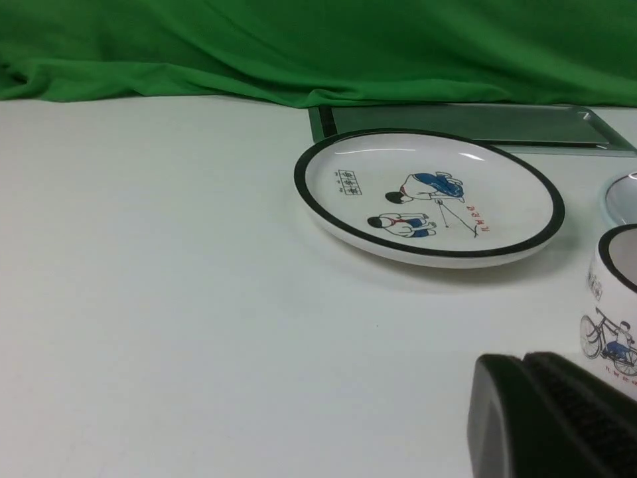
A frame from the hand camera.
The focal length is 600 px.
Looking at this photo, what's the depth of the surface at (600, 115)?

64.5 cm.

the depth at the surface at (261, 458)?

26.3 cm.

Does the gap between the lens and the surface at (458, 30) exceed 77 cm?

No.

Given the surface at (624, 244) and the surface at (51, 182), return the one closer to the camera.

The surface at (624, 244).

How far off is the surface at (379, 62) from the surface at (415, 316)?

35.4 cm.

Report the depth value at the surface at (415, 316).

35.3 cm.

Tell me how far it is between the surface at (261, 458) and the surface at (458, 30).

49.2 cm.

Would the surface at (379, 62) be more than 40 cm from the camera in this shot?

Yes.

